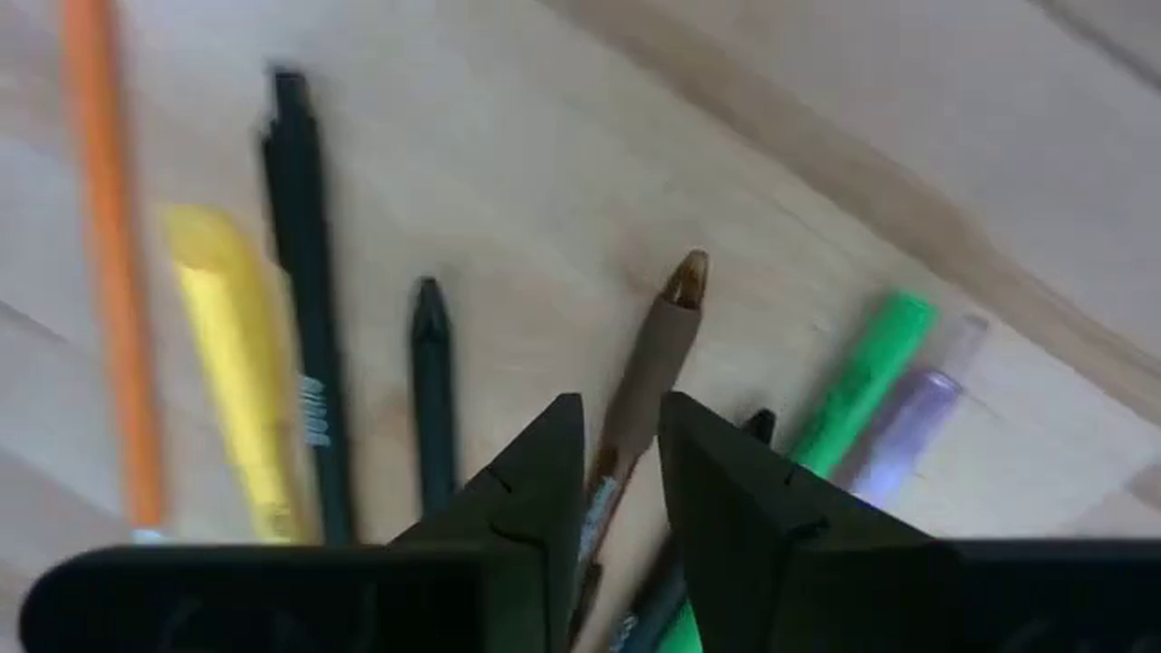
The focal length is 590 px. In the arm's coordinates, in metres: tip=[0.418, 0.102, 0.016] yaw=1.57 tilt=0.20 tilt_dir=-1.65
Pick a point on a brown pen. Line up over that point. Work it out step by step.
Brown pen: at (646, 378)
Where the gripper would land: (642, 378)
Gap right in the image ≈ 0.001 m
Gap up in the image ≈ 0.000 m
Image right, in the arm's axes = (cos(yaw), sin(yaw)) = (cos(1.57), sin(1.57)) = (0.001, 1.000)
Image up, in the arm's axes = (-sin(yaw), cos(yaw)) = (-1.000, 0.001)
Move = gap right × image right + gap up × image up = 0.001 × (0.001, 1.000) + 0.000 × (-1.000, 0.001) = (0.000, 0.001) m
Goal = tip + move = (0.418, 0.102) + (0.000, 0.001) = (0.418, 0.103) m
Length of the move = √(0.000² + 0.001²) = 0.001 m
Already lined up (within 0.02 m)? 0.001 < 0.02, so yes
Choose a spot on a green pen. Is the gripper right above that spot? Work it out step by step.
Green pen: at (862, 394)
Where the gripper would land: (642, 378)
Gap right in the image ≈ 0.045 m
Gap up in the image ≈ 0.000 m
Image right, in the arm's axes = (cos(yaw), sin(yaw)) = (cos(1.57), sin(1.57)) = (0.001, 1.000)
Image up, in the arm's axes = (-sin(yaw), cos(yaw)) = (-1.000, 0.001)
Move = gap right × image right + gap up × image up = 0.045 × (0.001, 1.000) + 0.000 × (-1.000, 0.001) = (0.000, 0.045) m
Goal = tip + move = (0.418, 0.102) + (0.000, 0.045) = (0.418, 0.147) m
Length of the move = √(0.000² + 0.045²) = 0.045 m
Lined up (within 0.02 m)? 0.045 ≥ 0.02, so no
